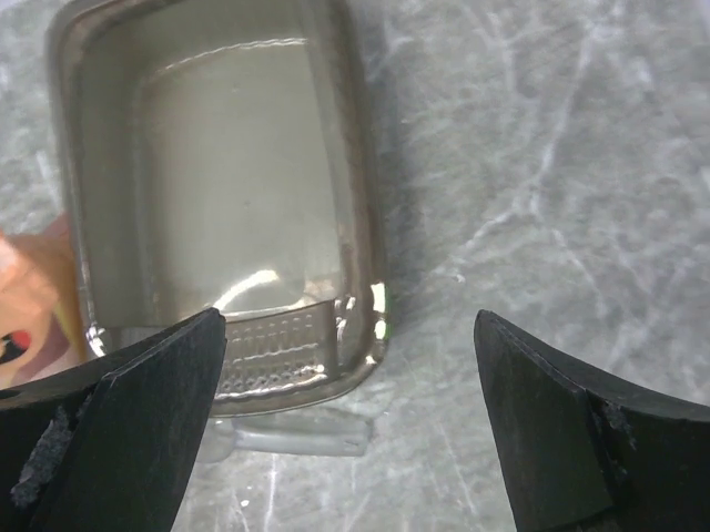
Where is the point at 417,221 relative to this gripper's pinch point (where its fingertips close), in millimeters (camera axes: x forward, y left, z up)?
(246, -55, 57)

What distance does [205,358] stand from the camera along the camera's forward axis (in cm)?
13.0

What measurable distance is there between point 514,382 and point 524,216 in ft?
0.985

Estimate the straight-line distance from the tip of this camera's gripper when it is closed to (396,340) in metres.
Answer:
0.252

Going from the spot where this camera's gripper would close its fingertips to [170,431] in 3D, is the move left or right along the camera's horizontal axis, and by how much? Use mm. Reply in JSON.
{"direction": "left", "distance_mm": 43}

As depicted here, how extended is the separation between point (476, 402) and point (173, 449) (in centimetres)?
31.7

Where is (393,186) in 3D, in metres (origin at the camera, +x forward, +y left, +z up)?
(0.400, -0.028, 0.071)

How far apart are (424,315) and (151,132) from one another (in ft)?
1.066

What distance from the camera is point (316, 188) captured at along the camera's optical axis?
16.06 inches

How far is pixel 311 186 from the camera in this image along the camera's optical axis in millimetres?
409

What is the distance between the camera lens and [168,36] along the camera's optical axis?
41.3cm

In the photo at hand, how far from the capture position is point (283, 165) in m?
0.414

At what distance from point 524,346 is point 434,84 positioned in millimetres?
347

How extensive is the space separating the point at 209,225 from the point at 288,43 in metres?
0.189

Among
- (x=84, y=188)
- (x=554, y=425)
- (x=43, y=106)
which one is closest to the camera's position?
(x=554, y=425)

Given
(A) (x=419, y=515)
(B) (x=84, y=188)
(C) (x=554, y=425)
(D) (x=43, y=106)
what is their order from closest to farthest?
(C) (x=554, y=425) → (B) (x=84, y=188) → (A) (x=419, y=515) → (D) (x=43, y=106)

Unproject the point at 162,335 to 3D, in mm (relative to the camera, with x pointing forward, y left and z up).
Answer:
(116, 53, -19)

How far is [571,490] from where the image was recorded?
79mm

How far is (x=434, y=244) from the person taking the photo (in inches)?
15.44

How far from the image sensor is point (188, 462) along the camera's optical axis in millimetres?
118

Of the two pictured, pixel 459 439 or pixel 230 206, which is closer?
pixel 459 439

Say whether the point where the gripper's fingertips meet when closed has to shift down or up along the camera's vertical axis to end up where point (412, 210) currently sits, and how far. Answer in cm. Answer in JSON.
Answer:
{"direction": "up", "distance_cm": 6.7}

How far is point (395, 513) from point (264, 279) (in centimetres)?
24.3

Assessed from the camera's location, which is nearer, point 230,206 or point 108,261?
point 108,261

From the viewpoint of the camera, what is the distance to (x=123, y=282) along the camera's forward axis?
38.9 centimetres

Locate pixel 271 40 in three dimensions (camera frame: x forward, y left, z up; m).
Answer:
(0.413, 0.087, 0.213)

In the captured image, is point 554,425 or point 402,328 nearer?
point 554,425
